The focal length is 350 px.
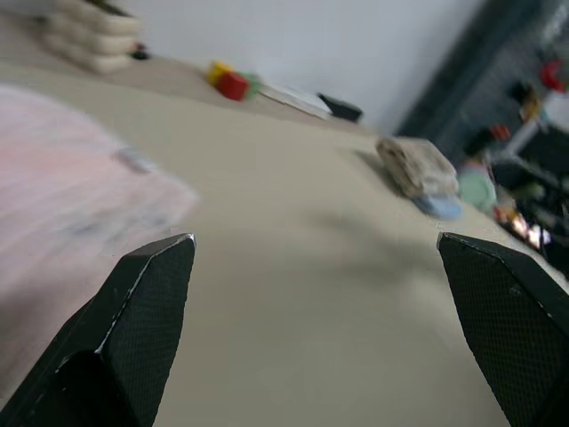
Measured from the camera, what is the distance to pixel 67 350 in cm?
5.6

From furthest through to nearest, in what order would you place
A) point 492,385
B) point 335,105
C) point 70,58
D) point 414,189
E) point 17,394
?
point 335,105 → point 414,189 → point 70,58 → point 492,385 → point 17,394

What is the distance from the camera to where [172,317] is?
0.083m

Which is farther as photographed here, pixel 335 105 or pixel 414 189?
pixel 335 105

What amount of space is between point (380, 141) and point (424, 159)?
0.311 ft

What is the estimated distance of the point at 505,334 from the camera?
0.235 ft

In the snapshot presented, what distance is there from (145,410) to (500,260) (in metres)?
0.079

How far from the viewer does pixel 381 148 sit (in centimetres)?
72.5

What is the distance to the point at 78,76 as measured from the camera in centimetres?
44.1

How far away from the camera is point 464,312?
88mm

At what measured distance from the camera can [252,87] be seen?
2.333ft

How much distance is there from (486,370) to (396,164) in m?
0.645

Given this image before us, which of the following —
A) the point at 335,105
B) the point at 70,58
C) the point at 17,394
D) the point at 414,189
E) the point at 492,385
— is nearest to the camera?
the point at 17,394

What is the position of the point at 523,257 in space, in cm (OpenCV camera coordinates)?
(5.2, 0.9, 7.5)

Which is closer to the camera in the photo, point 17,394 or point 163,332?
point 17,394

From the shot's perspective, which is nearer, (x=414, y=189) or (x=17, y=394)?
(x=17, y=394)

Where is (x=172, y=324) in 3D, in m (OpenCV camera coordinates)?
(-0.027, 0.026, 0.083)

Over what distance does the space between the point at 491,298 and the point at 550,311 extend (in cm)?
1.6

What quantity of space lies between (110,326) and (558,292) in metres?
0.082

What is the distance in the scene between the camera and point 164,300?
79mm

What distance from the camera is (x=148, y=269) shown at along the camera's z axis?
0.072 m

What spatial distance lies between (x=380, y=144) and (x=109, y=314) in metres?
0.727

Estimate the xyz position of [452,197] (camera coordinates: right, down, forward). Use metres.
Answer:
(0.339, -0.035, 0.699)
